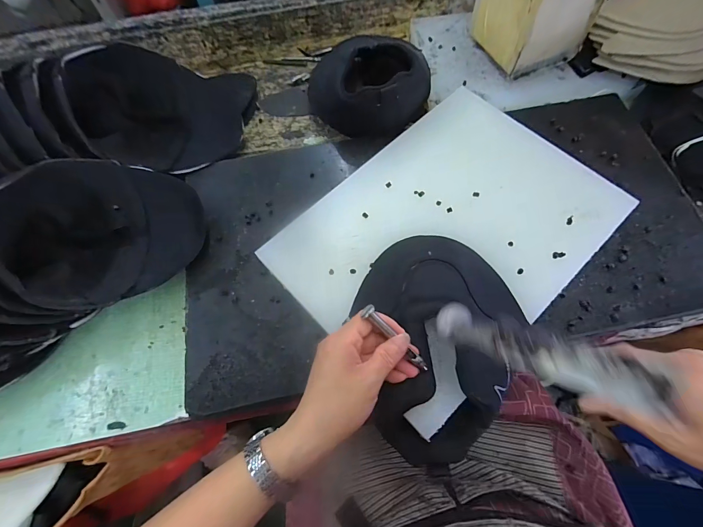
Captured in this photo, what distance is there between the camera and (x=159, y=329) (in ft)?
1.256

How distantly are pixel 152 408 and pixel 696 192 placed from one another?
2.236 feet

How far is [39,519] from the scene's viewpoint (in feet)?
1.206

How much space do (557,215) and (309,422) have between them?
32.9cm

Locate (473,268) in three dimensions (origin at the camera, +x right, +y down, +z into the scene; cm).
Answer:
(12.1, 0.5, 32.4)

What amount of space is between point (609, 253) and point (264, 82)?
1.775ft

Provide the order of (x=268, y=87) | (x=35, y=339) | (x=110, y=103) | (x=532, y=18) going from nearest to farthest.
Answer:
(x=35, y=339)
(x=532, y=18)
(x=110, y=103)
(x=268, y=87)

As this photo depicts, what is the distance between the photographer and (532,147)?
1.267 ft

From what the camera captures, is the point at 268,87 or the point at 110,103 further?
the point at 268,87

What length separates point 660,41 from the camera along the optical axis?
41.4 cm

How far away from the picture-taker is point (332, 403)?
23.9cm

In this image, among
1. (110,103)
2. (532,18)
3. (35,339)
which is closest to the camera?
(35,339)

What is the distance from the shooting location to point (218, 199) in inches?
16.17

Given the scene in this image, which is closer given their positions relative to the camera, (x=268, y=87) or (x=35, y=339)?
(x=35, y=339)

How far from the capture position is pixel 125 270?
0.358 metres

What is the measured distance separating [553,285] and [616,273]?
0.088m

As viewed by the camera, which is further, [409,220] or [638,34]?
[638,34]

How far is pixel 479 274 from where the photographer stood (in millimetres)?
324

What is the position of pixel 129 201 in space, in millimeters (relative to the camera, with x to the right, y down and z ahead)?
(-258, -72, 381)

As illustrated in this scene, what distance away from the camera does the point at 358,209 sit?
1.202 ft

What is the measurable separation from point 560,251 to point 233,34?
551 mm

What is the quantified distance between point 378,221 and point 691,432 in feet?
0.921

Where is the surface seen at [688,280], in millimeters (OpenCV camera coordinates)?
(355, 18, 345)
